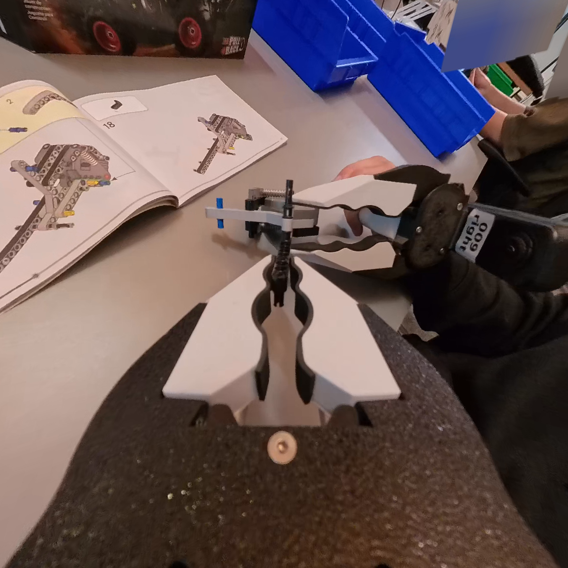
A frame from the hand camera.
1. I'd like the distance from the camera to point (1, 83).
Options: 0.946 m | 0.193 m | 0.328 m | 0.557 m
0.193 m
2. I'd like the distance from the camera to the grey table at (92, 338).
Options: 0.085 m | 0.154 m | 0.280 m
0.154 m
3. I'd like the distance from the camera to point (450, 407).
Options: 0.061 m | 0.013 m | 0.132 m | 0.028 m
0.061 m
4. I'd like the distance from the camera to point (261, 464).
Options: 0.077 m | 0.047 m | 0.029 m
0.047 m
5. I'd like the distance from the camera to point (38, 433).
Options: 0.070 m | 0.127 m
0.127 m
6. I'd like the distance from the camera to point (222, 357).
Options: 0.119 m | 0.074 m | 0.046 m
0.074 m
